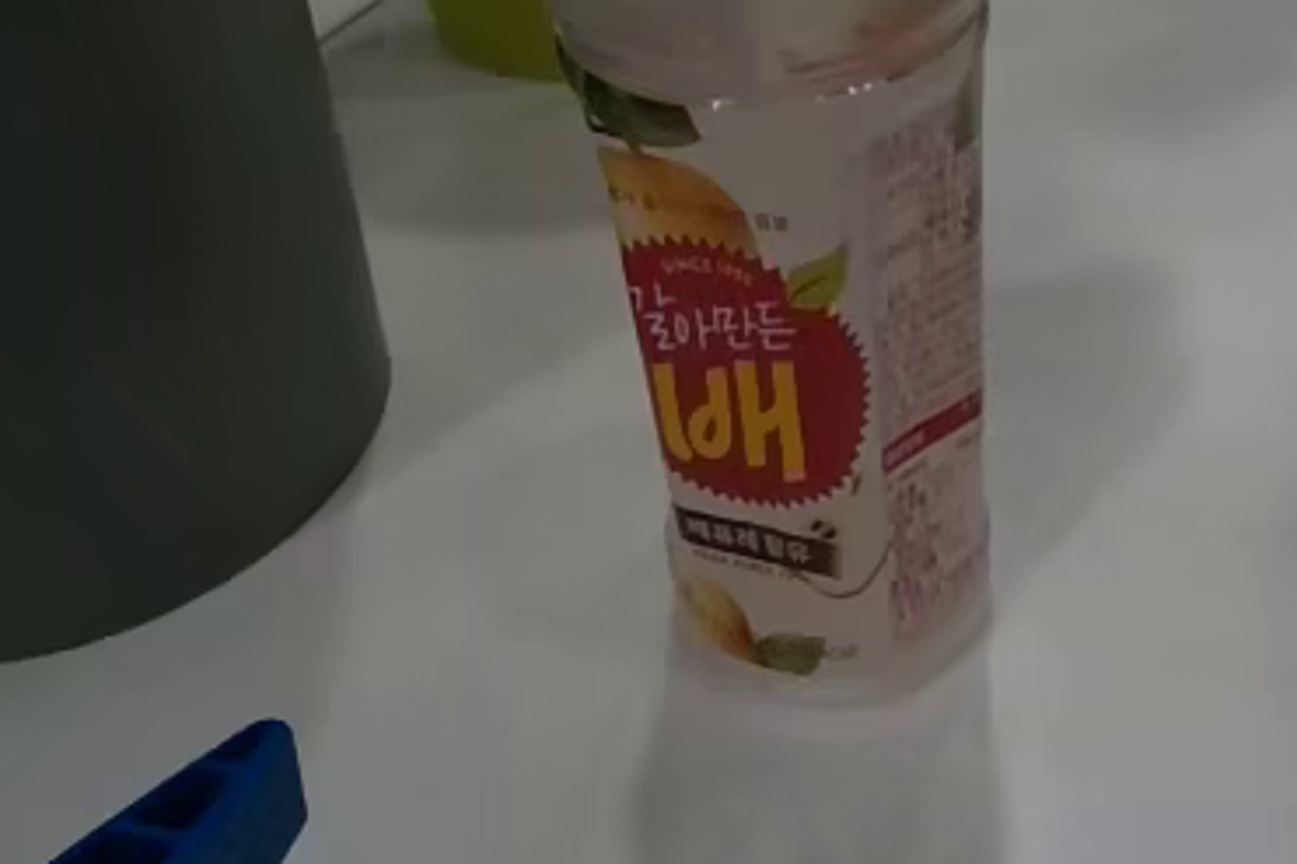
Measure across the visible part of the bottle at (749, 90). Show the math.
Physical size ≈ 6.1 cm
Opposite edges: (579, 92), (981, 89)
Apparent size = √((981 - 579)² + (92 - 89)²) = 402 px
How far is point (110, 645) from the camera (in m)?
0.306
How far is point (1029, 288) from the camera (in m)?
0.385
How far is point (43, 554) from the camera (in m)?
0.288
